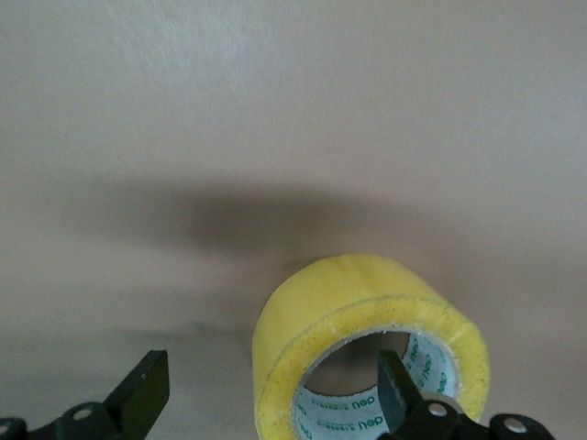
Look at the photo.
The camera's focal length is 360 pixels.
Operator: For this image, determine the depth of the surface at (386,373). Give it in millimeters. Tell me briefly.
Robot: The depth is 132 millimetres.
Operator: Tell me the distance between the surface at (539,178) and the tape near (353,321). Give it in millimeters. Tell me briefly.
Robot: It's about 137 millimetres.
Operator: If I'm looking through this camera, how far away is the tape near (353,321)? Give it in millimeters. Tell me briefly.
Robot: Estimated at 136 millimetres.
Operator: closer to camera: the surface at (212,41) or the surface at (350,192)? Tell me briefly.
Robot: I'd say the surface at (212,41).
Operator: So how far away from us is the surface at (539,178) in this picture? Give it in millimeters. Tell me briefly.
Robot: About 190 millimetres.
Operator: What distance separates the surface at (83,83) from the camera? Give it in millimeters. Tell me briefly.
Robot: I'd estimate 144 millimetres.
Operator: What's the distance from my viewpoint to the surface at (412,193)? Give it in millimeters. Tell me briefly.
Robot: Its depth is about 181 millimetres.
